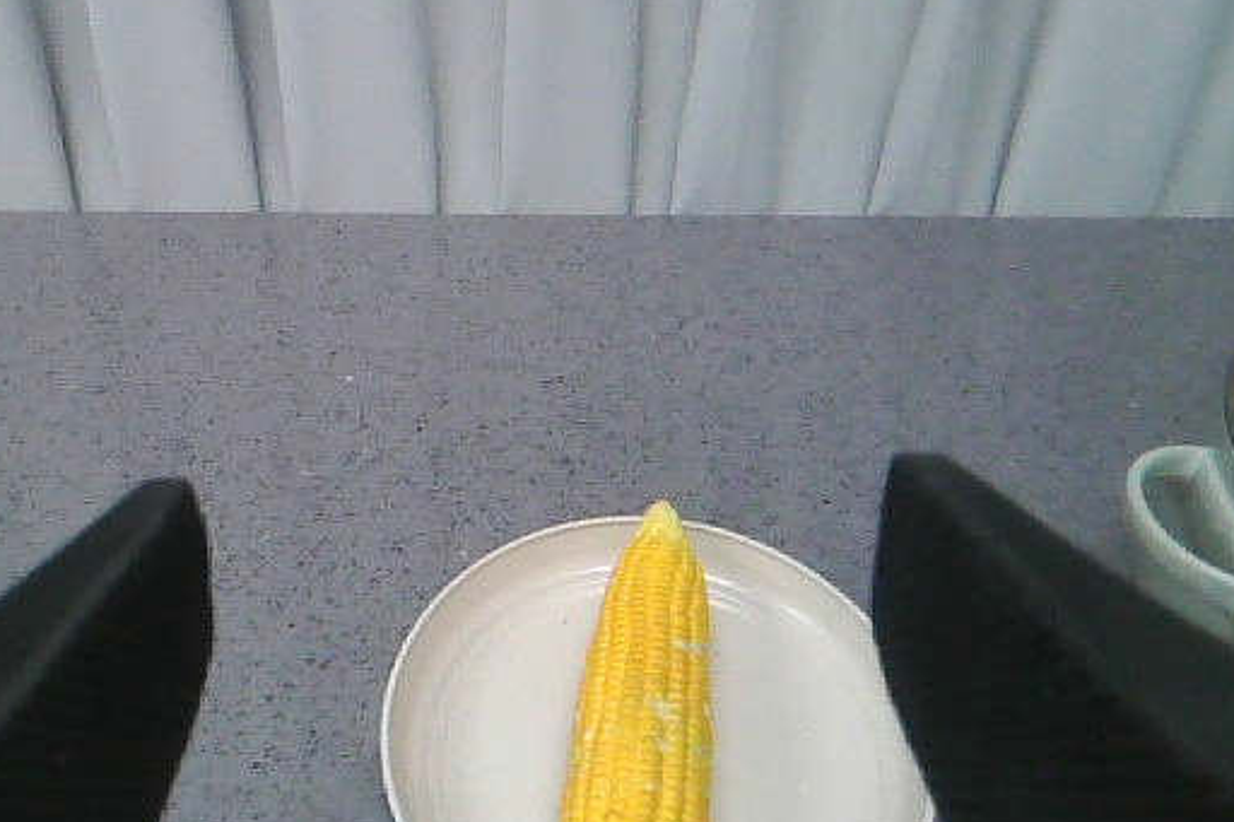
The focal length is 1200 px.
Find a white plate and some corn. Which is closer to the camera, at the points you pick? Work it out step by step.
White plate: at (820, 791), depth ≈ 42.7 cm
Corn: at (639, 789), depth ≈ 37.7 cm
Comparison: 37.7 < 42.7
Closer: corn
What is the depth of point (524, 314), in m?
0.699
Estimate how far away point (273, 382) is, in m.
0.646
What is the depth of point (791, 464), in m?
0.588
